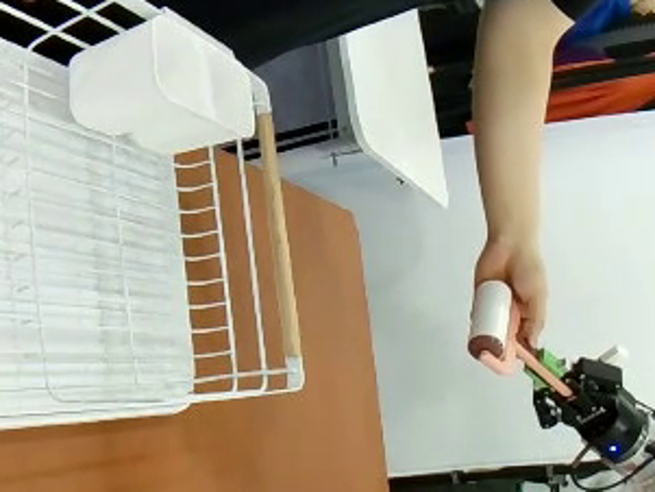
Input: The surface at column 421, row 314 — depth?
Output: 200.6 cm
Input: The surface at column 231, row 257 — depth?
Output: 90.4 cm
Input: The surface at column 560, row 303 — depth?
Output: 189.3 cm
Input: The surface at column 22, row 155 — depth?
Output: 60.9 cm
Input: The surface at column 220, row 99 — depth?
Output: 66.8 cm
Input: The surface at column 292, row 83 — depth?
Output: 307.6 cm
